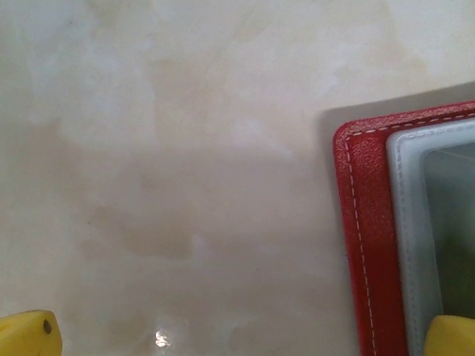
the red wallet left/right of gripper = Right.
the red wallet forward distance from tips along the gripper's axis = 2.0 cm.
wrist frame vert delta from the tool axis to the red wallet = Up by 4.1 cm.
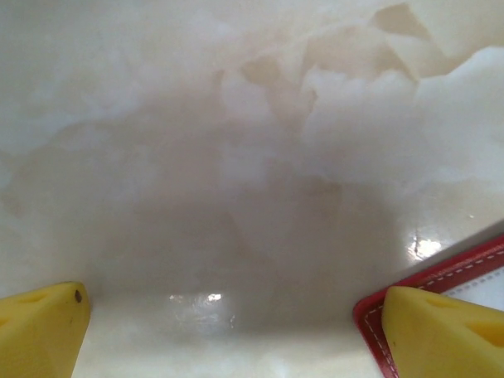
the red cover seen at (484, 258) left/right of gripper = Right.
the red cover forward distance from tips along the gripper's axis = 0.6 cm.
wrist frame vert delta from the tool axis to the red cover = Up by 1.1 cm.
